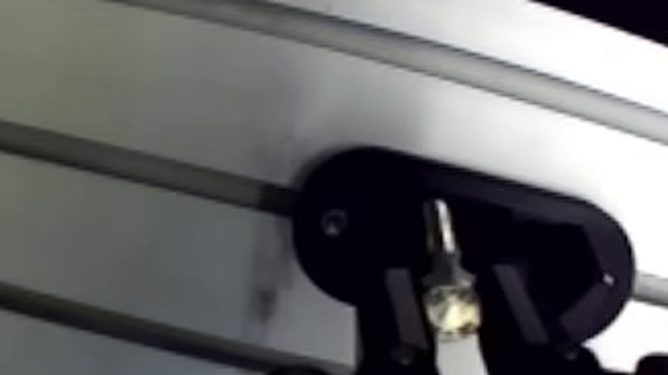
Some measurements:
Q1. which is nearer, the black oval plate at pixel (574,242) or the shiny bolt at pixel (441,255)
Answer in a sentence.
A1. The shiny bolt is nearer the lens.

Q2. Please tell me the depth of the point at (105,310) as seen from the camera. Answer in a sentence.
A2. I'd estimate 237 mm.

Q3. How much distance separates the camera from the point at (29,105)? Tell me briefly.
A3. 218 mm from the camera.

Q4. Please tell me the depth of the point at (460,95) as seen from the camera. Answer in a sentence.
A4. I'd say 222 mm.

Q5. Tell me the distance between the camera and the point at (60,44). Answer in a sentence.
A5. It's roughly 214 mm from the lens.

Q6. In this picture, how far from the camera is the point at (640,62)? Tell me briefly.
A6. Maybe 222 mm.

